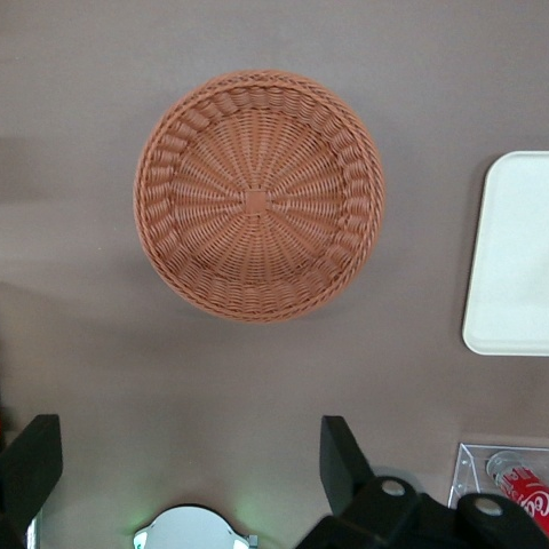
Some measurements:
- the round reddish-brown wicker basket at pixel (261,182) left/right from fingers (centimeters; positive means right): 5.7
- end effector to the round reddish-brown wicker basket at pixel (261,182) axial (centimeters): 41.5
